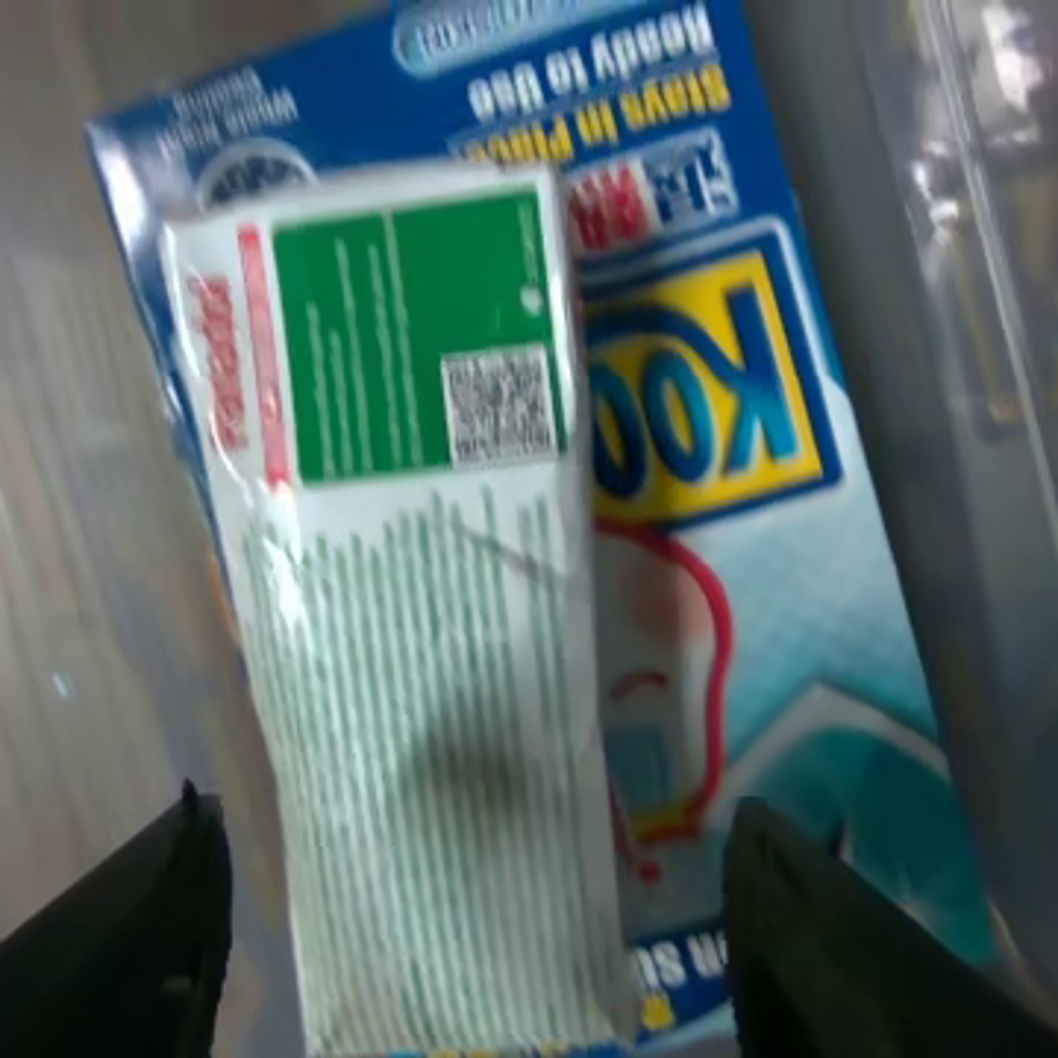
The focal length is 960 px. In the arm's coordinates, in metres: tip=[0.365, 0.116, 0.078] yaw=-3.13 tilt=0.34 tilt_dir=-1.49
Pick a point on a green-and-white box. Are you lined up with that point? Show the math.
Green-and-white box: pixel (412, 592)
Where the gripper would land: (481, 775)
Offset right in the picture ≈ -0.009 m
Offset up in the picture ≈ 0.023 m
Picture right, in the arm's axes = (cos(yaw), sin(yaw)) = (cos(-3.13), sin(-3.13)) = (-1.000, -0.012)
Picture up, in the arm's axes = (-sin(yaw), cos(yaw)) = (0.012, -1.000)
Move = offset right * picture right + offset up * picture up = -0.009 * (-1.000, -0.012) + 0.023 * (0.012, -1.000) = (0.009, -0.023) m
New position = tip + move = (0.365, 0.116) + (0.009, -0.023) = (0.374, 0.093) m
Length of the move = sqrt(0.009^2 + (-0.023)^2) = 0.025 m
Lined up (within 0.02 m)? 0.025 >= 0.02, so no
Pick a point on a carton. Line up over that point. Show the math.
Carton: pixel (750, 386)
Where the gripper would land: (481, 775)
Offset right in the picture ≈ 0.040 m
Offset up in the picture ≈ 0.052 m
Picture right, in the arm's axes = (cos(yaw), sin(yaw)) = (cos(-3.13), sin(-3.13)) = (-1.000, -0.012)
Picture up, in the arm's axes = (-sin(yaw), cos(yaw)) = (0.012, -1.000)
Move = offset right * picture right + offset up * picture up = 0.040 * (-1.000, -0.012) + 0.052 * (0.012, -1.000) = (-0.039, -0.052) m
New position = tip + move = (0.365, 0.116) + (-0.039, -0.052) = (0.326, 0.064) m
Length of the move = sqrt((-0.039)^2 + (-0.052)^2) = 0.065 m
Lined up before moving (within 0.02 m)? 0.065 >= 0.02, so no
